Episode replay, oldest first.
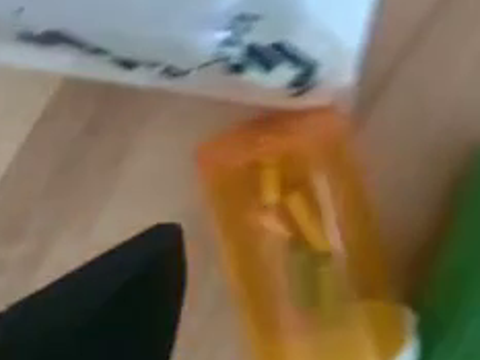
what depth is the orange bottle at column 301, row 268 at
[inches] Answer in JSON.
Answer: {"answer_in": 6.4}
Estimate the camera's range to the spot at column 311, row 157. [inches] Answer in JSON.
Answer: {"answer_in": 6.4}
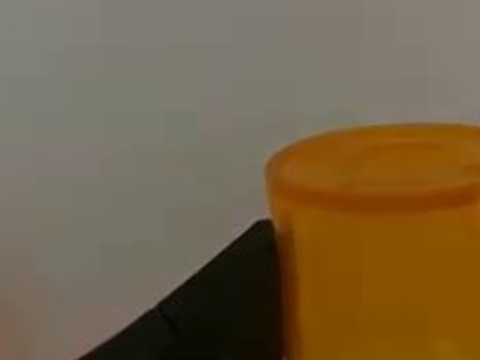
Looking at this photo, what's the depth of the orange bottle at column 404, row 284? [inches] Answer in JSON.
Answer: {"answer_in": 3.3}
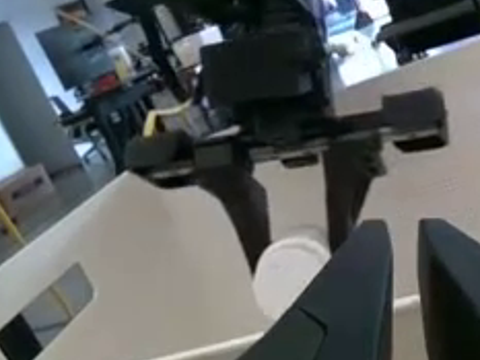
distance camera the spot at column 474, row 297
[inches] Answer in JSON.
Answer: {"answer_in": 3.0}
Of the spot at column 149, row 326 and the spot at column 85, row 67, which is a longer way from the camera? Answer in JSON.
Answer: {"answer": "spot at column 85, row 67"}
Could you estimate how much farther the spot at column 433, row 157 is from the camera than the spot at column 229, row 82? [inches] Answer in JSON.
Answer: {"answer_in": 3.8}
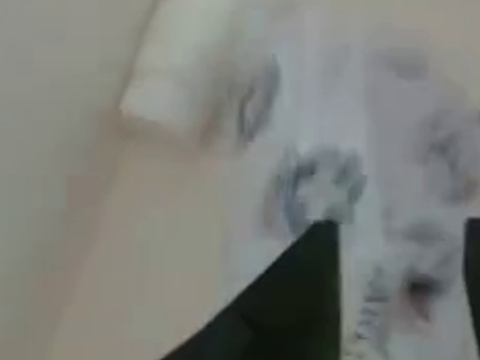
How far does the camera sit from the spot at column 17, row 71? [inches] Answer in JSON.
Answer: {"answer_in": 8.7}
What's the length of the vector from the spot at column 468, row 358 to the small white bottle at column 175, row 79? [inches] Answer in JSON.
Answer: {"answer_in": 6.0}
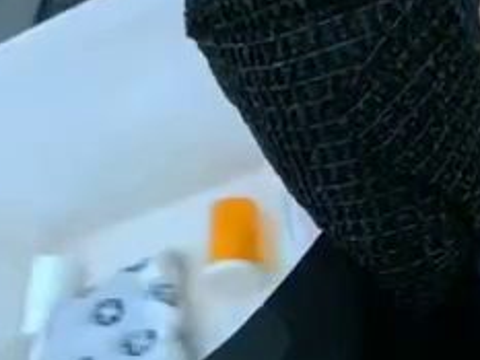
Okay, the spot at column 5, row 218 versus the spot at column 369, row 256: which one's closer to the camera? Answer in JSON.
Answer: {"answer": "spot at column 369, row 256"}
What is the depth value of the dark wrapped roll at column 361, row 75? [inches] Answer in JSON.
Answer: {"answer_in": 2.9}
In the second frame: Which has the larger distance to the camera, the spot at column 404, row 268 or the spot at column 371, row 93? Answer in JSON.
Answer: {"answer": "spot at column 371, row 93"}
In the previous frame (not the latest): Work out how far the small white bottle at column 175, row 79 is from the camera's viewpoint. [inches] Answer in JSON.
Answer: {"answer_in": 10.8}
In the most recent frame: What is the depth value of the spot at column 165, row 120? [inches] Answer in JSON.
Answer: {"answer_in": 21.1}
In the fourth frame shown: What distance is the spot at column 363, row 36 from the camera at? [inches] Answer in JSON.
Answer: {"answer_in": 11.2}
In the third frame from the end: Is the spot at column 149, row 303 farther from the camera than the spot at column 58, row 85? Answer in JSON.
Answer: {"answer": false}
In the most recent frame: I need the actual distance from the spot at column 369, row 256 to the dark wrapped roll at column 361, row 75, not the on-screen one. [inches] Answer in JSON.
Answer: {"answer_in": 1.0}
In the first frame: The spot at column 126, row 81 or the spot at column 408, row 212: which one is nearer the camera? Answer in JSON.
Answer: {"answer": "spot at column 126, row 81"}
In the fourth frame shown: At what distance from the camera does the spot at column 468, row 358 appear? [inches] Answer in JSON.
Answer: {"answer_in": 8.9}
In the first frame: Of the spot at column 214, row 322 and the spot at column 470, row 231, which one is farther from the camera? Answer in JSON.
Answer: {"answer": "spot at column 214, row 322"}
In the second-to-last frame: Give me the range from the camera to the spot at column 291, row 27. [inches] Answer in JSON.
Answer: {"answer_in": 11.5}
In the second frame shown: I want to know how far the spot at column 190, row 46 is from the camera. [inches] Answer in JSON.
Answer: {"answer_in": 5.9}
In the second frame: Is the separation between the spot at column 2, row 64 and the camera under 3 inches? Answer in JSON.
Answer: {"answer": false}
